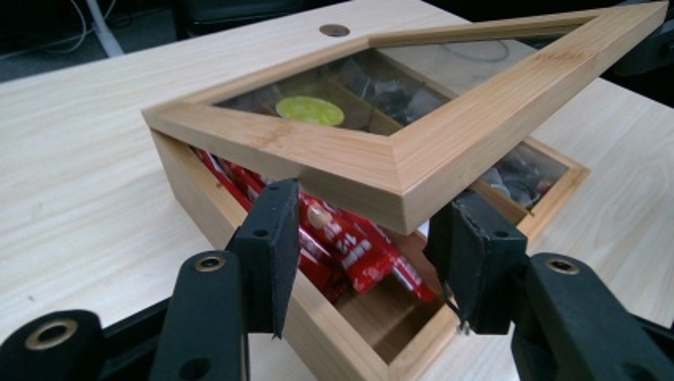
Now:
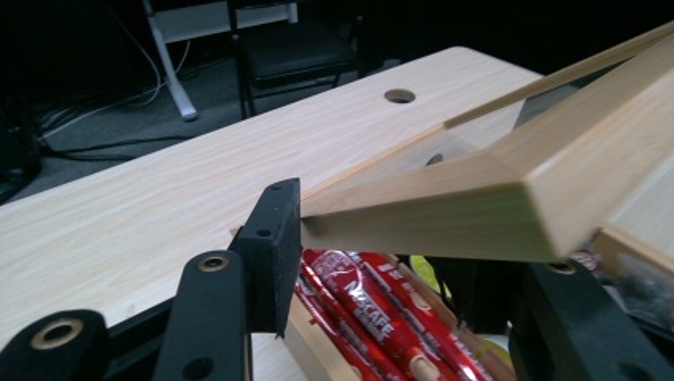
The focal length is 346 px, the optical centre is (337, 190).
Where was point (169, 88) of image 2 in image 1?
[97, 35]
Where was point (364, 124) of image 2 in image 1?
[298, 53]
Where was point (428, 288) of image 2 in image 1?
hidden
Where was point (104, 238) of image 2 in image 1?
[8, 145]
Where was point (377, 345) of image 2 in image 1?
hidden
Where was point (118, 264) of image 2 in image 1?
[26, 168]
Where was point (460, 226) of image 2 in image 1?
on the gripper
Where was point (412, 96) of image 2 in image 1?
[347, 30]
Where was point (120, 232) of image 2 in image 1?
[28, 140]
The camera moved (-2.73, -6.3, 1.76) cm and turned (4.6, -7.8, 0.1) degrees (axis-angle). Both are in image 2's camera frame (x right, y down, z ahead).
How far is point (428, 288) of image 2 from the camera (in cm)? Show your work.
Same point in image 1: hidden, so can't triangulate
Depth by eye ≈ 21.7 cm
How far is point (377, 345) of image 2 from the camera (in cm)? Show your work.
Same point in image 1: hidden, so can't triangulate
Depth by eye ≈ 19.3 cm
